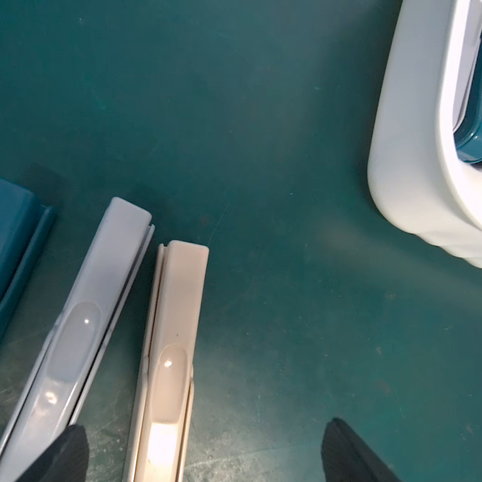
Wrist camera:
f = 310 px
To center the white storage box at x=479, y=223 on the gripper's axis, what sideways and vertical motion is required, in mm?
Right 136 mm, up 27 mm.
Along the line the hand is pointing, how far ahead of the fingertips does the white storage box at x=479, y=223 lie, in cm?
7.7 cm.
